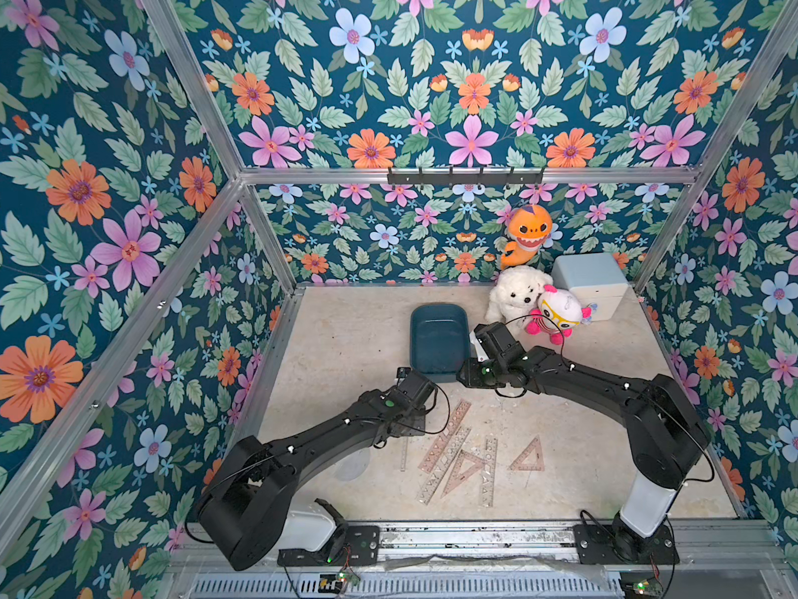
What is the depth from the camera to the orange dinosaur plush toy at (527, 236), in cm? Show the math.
Real size ≈ 10.5 cm
Opposite edges: (508, 233), (546, 240)
Size in pixels = √((546 - 508)² + (240 - 233)²) = 39 px
Focal length ≈ 370 px
Distance = focal length × real size / size in pixels = 370 × 10.5 / 39 = 99.6 cm
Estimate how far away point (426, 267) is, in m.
1.22
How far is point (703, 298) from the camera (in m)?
0.97
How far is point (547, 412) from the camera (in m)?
0.95
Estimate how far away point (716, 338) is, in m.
0.93
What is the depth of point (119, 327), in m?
0.63
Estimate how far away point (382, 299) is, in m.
1.21
